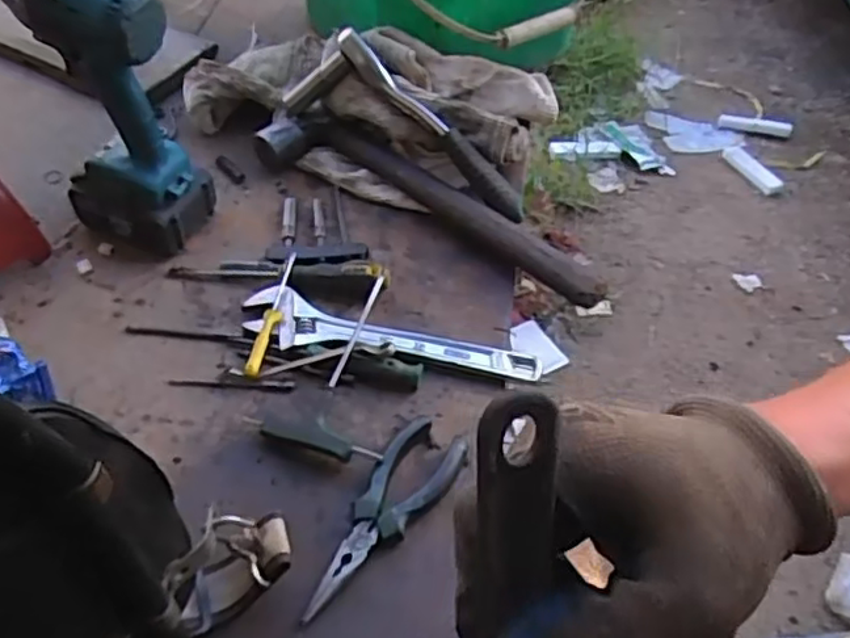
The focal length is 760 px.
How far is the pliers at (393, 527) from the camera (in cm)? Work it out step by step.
Opposite edges: (431, 421), (301, 626)
Real size across the line of sight ≈ 16.4 cm
Size in pixels = √((431 - 301)² + (626 - 421)²) = 243 px
Distance from the camera = focal length × real size / size in pixels = 760 × 16.4 / 243 = 51.3 cm
